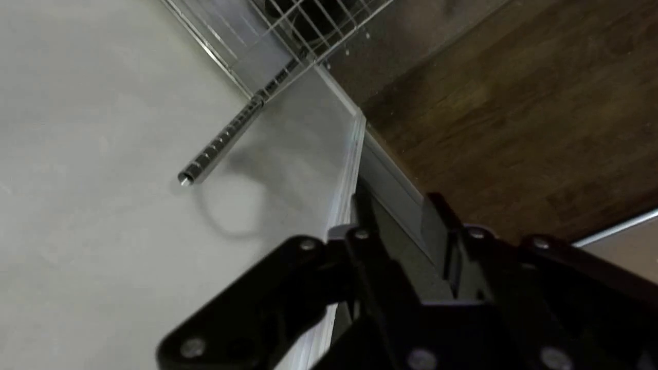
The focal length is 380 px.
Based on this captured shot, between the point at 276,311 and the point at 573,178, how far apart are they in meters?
1.474

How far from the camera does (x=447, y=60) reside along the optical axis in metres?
1.161

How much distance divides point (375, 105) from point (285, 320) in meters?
1.213

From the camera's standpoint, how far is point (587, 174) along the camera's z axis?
128.9 centimetres

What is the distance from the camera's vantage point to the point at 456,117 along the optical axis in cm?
125.2

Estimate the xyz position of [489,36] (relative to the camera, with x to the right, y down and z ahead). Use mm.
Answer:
(465, -441, 1110)

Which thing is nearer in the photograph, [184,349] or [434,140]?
[184,349]

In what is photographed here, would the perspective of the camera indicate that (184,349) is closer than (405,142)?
Yes

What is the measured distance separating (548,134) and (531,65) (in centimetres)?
24.5

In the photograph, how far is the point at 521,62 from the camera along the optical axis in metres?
1.137

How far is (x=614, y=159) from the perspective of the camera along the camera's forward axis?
1.247 m

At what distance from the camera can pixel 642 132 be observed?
1.185 m

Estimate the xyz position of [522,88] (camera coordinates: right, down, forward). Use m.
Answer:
(0.595, -0.305, 1.173)

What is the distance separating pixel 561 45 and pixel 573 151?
360mm

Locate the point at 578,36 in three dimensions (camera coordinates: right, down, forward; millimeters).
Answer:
(703, -428, 1073)

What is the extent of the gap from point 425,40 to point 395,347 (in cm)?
119.9

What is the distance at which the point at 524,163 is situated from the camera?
1302mm

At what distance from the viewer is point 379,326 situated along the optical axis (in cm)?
8.0

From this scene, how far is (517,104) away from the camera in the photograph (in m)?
1.202

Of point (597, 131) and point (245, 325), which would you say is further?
point (597, 131)
